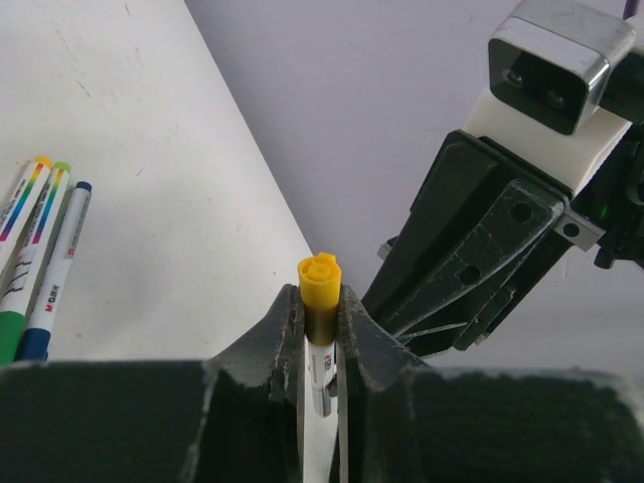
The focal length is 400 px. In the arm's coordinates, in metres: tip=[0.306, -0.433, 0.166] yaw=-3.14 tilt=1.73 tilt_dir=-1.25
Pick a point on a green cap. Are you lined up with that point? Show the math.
Green cap: pixel (12, 321)
Going straight down, the gripper lands at: (53, 406)
Gap right in the image ≈ -0.042 m
Gap up in the image ≈ 0.011 m
Image right, in the arm's axes = (cos(yaw), sin(yaw)) = (cos(-3.14), sin(-3.14)) = (-1.000, -0.002)
Image up, in the arm's axes = (-sin(yaw), cos(yaw)) = (0.002, -1.000)
Move = gap right · image right + gap up · image up = -0.042 · (-1.000, -0.002) + 0.011 · (0.002, -1.000) = (0.042, -0.011) m
Target = tip + move = (0.306, -0.433) + (0.042, -0.011) = (0.348, -0.444) m
Length of the move = √(0.042² + (-0.011)²) = 0.043 m
Lined up (within 0.02 m)? 0.043 ≥ 0.02, so no
